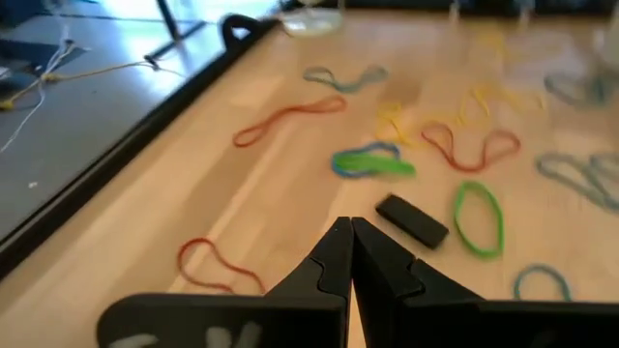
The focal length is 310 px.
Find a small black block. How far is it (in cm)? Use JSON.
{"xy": [411, 219], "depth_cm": 25.2}
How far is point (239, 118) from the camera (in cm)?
39.4
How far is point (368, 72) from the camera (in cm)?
44.2
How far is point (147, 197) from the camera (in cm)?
31.3
